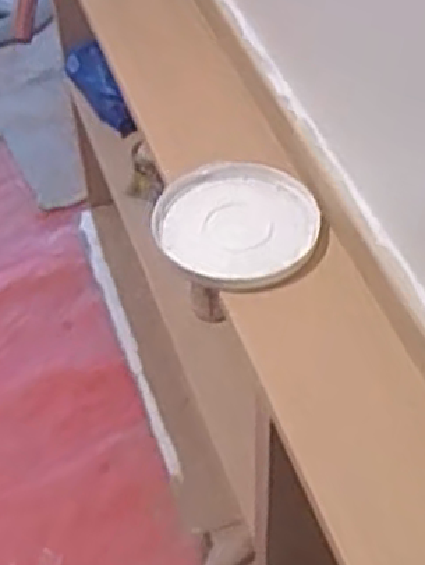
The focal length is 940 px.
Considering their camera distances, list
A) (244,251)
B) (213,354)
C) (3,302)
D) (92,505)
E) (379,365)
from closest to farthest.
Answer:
(379,365), (244,251), (213,354), (92,505), (3,302)

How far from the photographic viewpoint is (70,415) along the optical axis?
1.80 meters

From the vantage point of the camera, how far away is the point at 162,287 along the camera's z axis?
143.3cm

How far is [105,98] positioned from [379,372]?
3.006 feet

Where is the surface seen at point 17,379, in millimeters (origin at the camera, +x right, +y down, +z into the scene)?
(-377, 188, 1860)

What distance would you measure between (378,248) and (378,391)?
145 millimetres

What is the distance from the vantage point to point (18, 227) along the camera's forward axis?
7.079ft

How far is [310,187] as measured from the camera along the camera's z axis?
1.02 metres

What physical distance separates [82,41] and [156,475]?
2.521 feet

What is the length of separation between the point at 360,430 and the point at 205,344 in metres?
0.56

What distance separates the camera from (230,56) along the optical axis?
47.14 inches

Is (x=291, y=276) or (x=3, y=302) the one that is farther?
(x=3, y=302)

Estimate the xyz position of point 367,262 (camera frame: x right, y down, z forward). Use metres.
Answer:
(0.153, -0.020, 0.923)

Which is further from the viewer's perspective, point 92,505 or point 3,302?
point 3,302

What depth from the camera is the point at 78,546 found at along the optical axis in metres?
1.63

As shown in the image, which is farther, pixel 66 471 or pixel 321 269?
pixel 66 471

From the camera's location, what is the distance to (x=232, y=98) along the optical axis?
1196mm

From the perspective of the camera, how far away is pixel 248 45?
1172 mm

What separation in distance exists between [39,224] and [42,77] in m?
0.55

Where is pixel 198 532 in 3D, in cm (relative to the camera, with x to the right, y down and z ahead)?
(-2.2, 40.7, 153.7)

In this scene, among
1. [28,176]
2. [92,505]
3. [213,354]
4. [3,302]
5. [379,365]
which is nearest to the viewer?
[379,365]

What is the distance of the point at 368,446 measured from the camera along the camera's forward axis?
843mm

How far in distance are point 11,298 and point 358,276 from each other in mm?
1239
